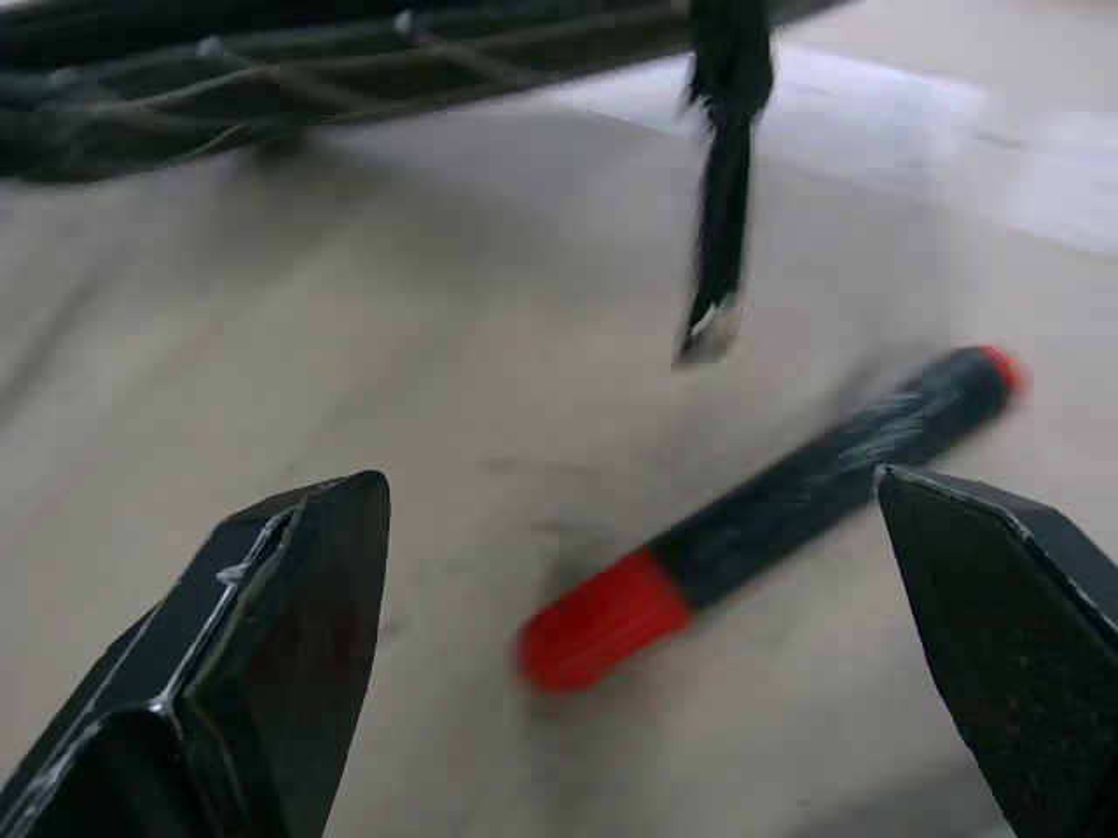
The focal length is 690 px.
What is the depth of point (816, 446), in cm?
14.2
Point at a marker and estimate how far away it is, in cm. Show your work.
Location: (769, 514)
Opposite edges: (522, 675), (1016, 361)
Apparent size = √((1016 − 522)² + (675 − 361)²) = 585 px
Physical size ≈ 12.4 cm
Depth = focal length × physical size / apparent size = 690 × 12.4 / 585 = 14.6 cm
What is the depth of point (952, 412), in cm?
14.3
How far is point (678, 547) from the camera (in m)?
0.137
